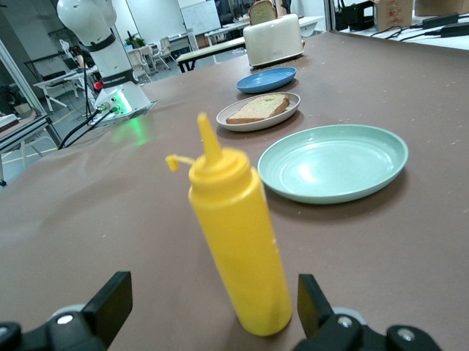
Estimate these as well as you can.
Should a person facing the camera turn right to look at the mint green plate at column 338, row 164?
no
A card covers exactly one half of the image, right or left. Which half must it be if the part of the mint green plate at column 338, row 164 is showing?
left
